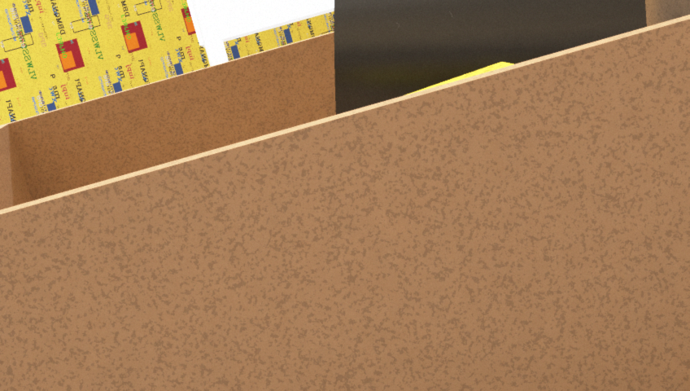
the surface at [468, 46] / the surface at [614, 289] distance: 23 cm
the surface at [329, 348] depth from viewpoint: 29 cm
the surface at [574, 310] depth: 30 cm
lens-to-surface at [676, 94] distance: 29 cm
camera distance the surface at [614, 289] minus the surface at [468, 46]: -22 cm
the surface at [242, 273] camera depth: 29 cm
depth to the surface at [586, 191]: 29 cm
